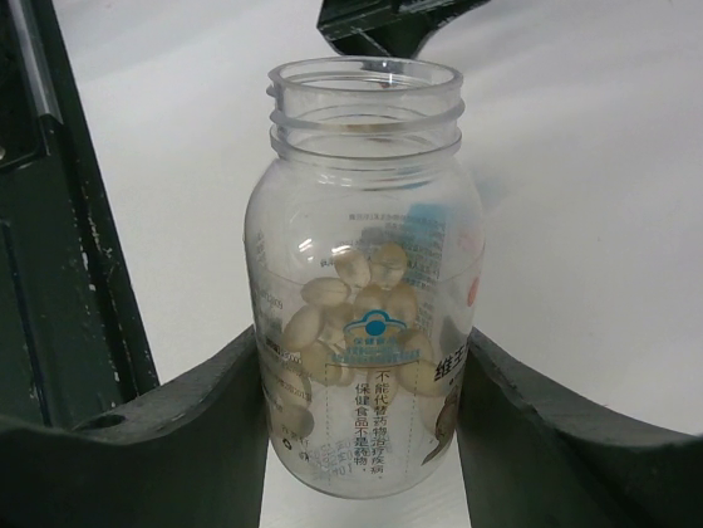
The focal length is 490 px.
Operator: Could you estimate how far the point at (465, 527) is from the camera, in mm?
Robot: About 329 mm from the camera.
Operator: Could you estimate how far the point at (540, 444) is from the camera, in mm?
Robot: About 69 mm from the camera.
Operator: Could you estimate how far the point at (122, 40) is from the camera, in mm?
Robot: About 471 mm from the camera.
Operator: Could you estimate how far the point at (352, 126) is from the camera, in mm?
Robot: About 80 mm from the camera.
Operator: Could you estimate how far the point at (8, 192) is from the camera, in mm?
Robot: About 431 mm from the camera.
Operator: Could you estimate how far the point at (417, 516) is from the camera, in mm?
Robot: About 334 mm from the camera.
